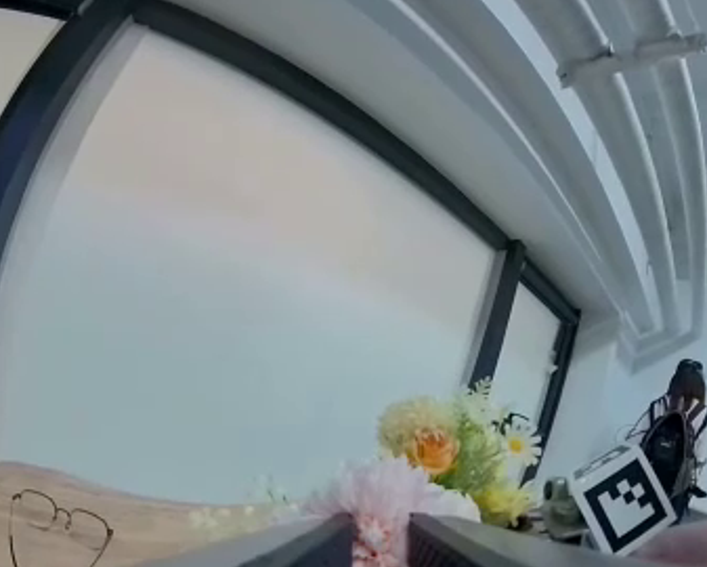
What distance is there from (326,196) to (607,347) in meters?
1.91

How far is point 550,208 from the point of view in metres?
1.12

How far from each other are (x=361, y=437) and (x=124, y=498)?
83.9 centimetres

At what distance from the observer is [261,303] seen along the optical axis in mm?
916

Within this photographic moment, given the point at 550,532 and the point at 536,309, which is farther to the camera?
the point at 536,309

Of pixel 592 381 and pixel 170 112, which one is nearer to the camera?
pixel 170 112

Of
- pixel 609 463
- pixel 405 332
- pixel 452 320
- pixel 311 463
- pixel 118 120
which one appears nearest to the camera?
pixel 609 463

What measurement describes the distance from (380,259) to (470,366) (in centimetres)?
66.4

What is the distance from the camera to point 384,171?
3.823ft

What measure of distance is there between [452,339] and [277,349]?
76.9 cm

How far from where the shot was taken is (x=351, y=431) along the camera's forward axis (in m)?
1.05

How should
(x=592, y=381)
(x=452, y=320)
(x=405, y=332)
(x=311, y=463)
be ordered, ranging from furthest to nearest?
1. (x=592, y=381)
2. (x=452, y=320)
3. (x=405, y=332)
4. (x=311, y=463)

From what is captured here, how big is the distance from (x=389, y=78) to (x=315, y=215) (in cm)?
45.5

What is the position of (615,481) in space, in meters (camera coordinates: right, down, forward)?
(0.192, 0.135, 0.156)

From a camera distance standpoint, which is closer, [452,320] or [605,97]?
[605,97]

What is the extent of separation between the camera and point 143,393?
0.73m

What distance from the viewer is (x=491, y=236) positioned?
1403 mm

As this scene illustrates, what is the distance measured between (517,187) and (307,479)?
1.30m

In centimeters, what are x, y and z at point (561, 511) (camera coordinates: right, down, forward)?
(16.5, 17.3, 17.7)

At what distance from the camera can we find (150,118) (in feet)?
2.55

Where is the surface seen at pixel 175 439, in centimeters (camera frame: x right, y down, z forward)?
(-51.0, 41.4, 75.3)

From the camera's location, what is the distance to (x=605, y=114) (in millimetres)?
845

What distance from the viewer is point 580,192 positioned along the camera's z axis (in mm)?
1256
